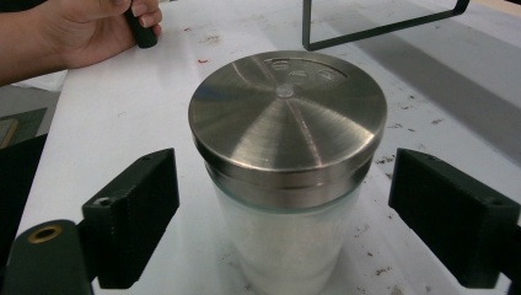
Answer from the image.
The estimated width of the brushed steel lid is 1.7 inches.
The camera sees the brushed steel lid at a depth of 2.5 inches.
